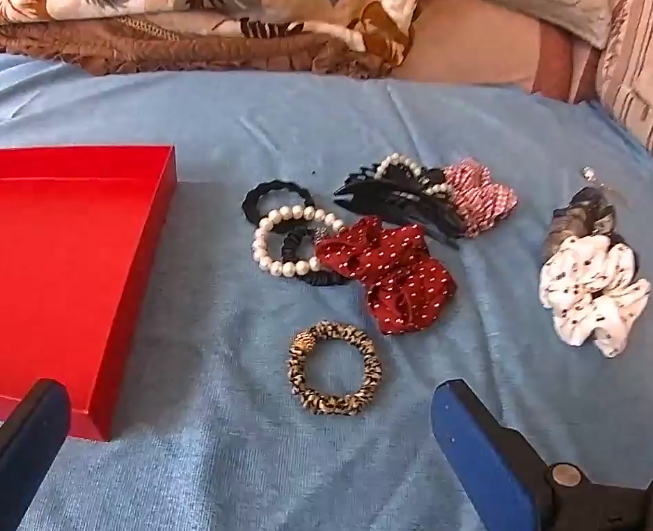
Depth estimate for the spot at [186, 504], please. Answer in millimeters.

Somewhere near 169 millimeters.

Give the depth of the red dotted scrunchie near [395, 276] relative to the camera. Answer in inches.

Roughly 10.3 inches.

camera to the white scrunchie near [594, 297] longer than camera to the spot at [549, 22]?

No.

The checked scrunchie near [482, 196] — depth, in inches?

Roughly 13.7 inches from the viewpoint.

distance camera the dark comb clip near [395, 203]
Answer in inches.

Roughly 13.1 inches.

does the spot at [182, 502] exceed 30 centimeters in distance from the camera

No.

